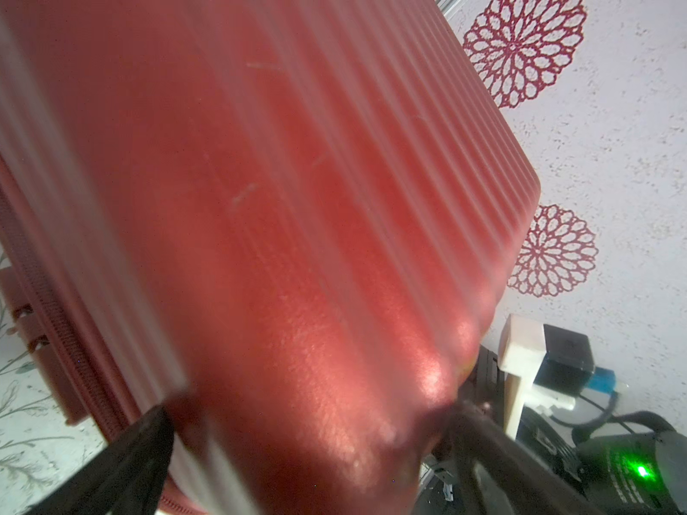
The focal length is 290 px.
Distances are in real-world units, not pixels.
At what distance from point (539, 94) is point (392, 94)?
0.603m

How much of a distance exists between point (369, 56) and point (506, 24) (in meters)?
0.651

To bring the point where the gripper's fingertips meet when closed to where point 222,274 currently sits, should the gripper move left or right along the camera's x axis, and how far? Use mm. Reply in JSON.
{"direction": "left", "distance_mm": 22}

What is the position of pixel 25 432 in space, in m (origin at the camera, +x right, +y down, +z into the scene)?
(-0.212, 0.110, 0.174)

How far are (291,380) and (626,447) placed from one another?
0.917 feet

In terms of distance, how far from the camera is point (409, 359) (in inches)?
3.65

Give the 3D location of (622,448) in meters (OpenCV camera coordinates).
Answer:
(0.198, 0.128, 0.225)

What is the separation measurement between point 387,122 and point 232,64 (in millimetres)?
60

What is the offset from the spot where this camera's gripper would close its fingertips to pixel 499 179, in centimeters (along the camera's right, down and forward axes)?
(10.0, -9.4, 8.5)

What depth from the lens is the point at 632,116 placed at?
0.498 meters

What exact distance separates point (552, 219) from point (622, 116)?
175 mm

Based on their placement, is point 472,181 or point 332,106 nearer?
point 332,106

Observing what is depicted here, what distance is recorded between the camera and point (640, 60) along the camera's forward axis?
0.484 meters

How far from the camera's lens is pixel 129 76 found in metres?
0.066

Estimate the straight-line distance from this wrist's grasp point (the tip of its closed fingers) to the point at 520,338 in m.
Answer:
0.159

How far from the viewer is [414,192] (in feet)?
0.364

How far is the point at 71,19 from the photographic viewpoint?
0.064m

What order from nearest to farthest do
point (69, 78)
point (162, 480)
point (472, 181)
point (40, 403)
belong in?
point (69, 78) → point (162, 480) → point (472, 181) → point (40, 403)

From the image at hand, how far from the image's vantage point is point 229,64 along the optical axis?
0.076 metres

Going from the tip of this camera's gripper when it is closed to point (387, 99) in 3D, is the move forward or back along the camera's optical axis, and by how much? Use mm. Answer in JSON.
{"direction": "forward", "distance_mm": 22}

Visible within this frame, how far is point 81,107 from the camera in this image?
0.065m

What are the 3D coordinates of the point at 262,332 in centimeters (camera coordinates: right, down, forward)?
(-2.1, 1.8, 7.2)

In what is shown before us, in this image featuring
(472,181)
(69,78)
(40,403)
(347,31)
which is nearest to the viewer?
(69,78)

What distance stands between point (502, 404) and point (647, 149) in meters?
0.508

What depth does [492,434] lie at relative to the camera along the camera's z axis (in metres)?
0.077

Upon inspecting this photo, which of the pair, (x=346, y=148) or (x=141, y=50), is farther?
(x=346, y=148)
